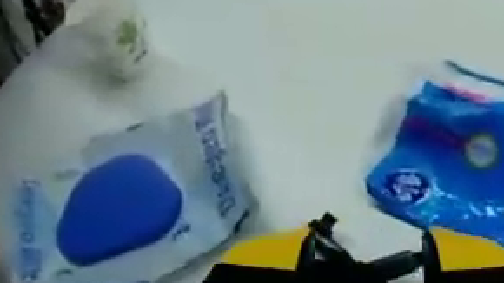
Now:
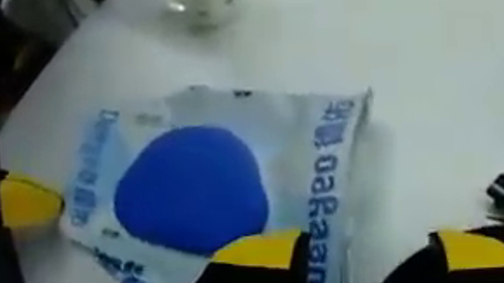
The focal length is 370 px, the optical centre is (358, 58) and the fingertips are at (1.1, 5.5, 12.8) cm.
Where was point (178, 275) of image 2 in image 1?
out of view
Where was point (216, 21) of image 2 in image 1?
[127, 77]
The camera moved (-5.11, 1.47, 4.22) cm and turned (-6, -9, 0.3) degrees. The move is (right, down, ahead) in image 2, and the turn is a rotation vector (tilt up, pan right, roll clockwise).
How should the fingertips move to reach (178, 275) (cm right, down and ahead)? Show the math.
Match in image 1: out of view, so can't triangulate
Estimated depth ≈ 14.4 cm
Right of the camera ≈ -9.0 cm
Down from the camera ≈ 10.8 cm
From the fingertips = (right, down, depth) - fingertips = (-9.0, 10.8, 14.4) - (1.1, 5.5, 12.8) = (-10.1, 5.3, 1.6) cm
Between the fingers? no
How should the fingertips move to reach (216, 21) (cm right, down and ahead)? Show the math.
Match in image 1: (127, 77)
Lens distortion: too large to triangulate
Estimated depth ≈ 28.2 cm
Right of the camera ≈ -11.5 cm
Down from the camera ≈ -3.0 cm
From the fingertips = (right, down, depth) - fingertips = (-11.5, -3.0, 28.2) - (1.1, 5.5, 12.8) = (-12.6, -8.5, 15.4) cm
Between the fingers? no
